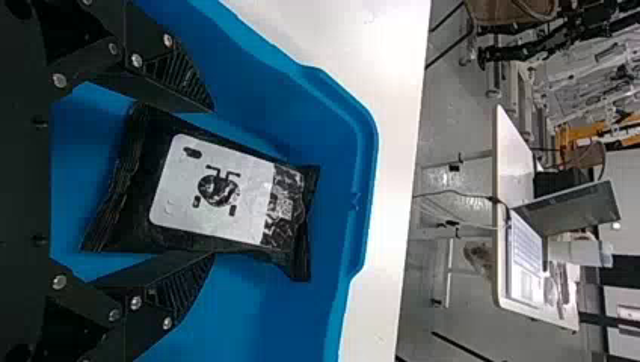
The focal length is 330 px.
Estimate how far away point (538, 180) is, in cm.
120.9
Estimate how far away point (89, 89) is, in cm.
18.5
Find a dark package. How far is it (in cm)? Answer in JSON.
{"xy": [206, 195], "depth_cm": 19.5}
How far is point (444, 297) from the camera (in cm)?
196.0
